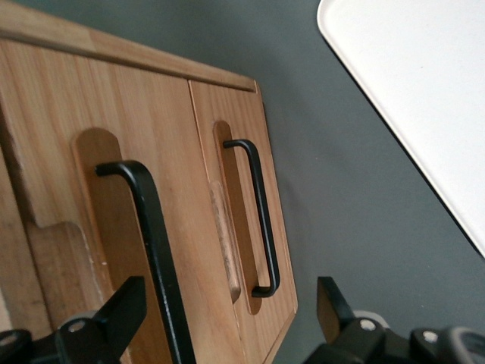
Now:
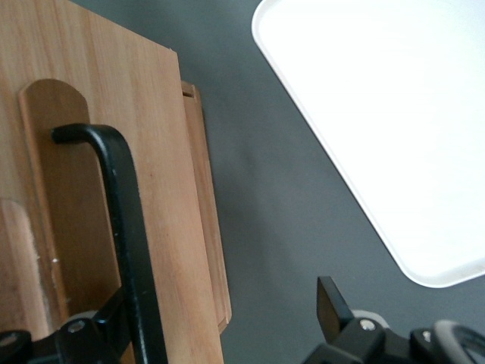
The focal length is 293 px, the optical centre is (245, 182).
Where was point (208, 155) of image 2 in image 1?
[270, 149]
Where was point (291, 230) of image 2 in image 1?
[360, 220]
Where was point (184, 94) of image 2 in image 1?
[248, 90]
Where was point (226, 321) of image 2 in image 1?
[294, 311]
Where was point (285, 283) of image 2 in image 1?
[354, 272]
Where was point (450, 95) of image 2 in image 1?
out of view
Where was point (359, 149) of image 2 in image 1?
[435, 135]
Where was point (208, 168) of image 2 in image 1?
[271, 162]
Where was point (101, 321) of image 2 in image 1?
on the gripper
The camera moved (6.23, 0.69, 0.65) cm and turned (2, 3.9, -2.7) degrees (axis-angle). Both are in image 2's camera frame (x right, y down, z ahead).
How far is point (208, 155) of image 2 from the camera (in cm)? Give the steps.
Match in image 1: (270, 149)
Lens distortion: small
Without the rotation = (270, 149) rotated by (-2, -3.9, 2.7) degrees = (251, 160)
Parallax in x = 251 - 208 = 43 px
Pixels from centre = 251 - 245 = 6 px
Depth = (focal length * move right - pixels from centre * move ahead) / parallax = (293 * 6.23 - 6 * 0.65) / 43 = (1825.39 - 3.9) / 43 = 1821.49 / 43 = 42.4 cm
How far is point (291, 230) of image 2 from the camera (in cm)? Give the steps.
Match in image 1: (360, 220)
Lens distortion: small
Without the rotation = (360, 220) rotated by (-2, -3.9, 2.7) degrees = (336, 234)
Parallax in x = 336 - 291 = 45 px
Pixels from centre = 336 - 245 = 91 px
Depth = (focal length * move right - pixels from centre * move ahead) / parallax = (293 * 6.23 - 91 * 0.65) / 45 = (1825.39 - 59.15) / 45 = 1766.24 / 45 = 39.2 cm
